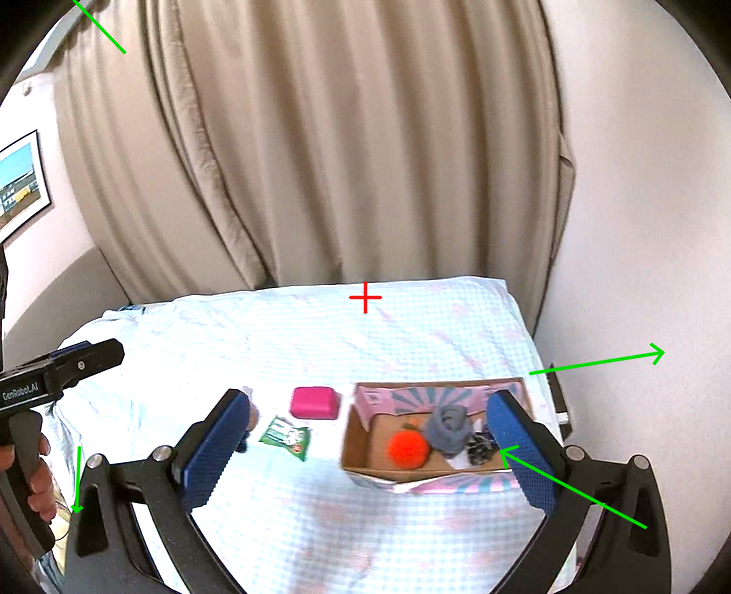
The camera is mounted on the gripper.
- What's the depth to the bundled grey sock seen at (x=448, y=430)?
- 417 millimeters
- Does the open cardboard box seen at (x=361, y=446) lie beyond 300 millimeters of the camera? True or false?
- true
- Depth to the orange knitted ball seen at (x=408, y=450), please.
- 425 millimeters
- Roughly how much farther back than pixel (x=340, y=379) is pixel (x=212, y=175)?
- 94 millimeters
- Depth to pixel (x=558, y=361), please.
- 682 millimeters
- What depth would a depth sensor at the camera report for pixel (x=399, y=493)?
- 397 millimeters
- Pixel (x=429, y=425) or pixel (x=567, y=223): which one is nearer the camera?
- pixel (x=429, y=425)
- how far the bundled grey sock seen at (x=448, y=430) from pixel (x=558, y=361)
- 514 millimeters
